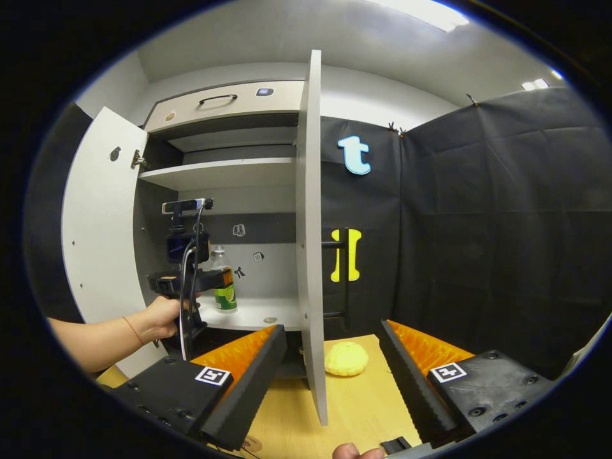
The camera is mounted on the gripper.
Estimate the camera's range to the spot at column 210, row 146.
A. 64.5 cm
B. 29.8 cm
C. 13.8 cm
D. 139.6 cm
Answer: A.
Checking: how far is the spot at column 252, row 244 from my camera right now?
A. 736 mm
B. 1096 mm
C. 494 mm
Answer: A.
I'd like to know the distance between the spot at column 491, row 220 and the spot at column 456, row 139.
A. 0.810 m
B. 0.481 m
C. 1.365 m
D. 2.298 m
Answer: B.
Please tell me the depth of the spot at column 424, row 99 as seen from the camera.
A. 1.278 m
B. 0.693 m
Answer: A.
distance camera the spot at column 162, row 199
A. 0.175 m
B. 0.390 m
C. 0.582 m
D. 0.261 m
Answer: C.
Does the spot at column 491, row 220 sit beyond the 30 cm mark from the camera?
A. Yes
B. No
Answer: A.
